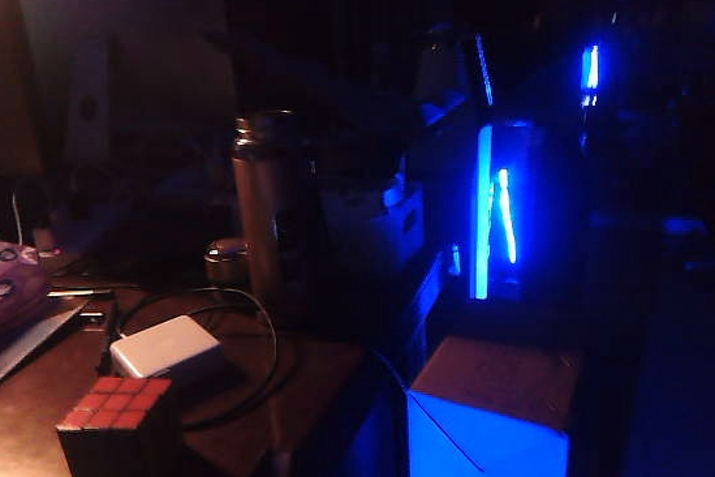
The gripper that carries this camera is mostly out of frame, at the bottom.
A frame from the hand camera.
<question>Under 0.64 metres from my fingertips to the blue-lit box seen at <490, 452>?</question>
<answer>Yes</answer>
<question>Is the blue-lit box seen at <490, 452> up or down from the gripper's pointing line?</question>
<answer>Down</answer>
